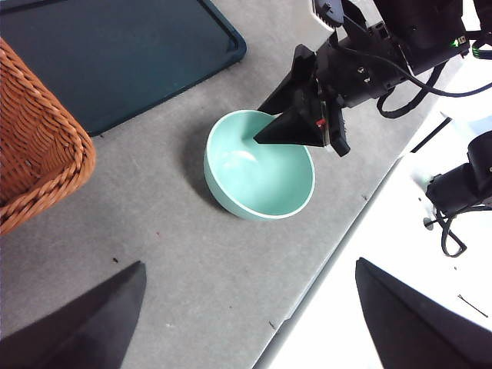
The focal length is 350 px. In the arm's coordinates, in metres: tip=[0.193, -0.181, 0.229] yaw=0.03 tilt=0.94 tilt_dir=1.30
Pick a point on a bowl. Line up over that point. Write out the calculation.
Bowl: at (262, 182)
Where the gripper would land: (158, 339)
Error right in the image ≈ 0.093 m
Error up in the image ≈ 0.167 m
Image right, in the arm's axes = (cos(yaw), sin(yaw)) = (cos(0.03), sin(0.03)) = (1.000, 0.030)
Image up, in the arm's axes = (-sin(yaw), cos(yaw)) = (-0.030, 1.000)
Move = error right * image right + error up * image up = 0.093 * (1.000, 0.030) + 0.167 * (-0.030, 1.000) = (0.088, 0.170) m
Target = tip + move = (0.193, -0.181) + (0.088, 0.170) = (0.281, -0.011) m
Distance to move = sqrt(0.088^2 + 0.170^2) = 0.191 m
Lined up before the move (within 0.02 m)? 0.191 >= 0.02, so no
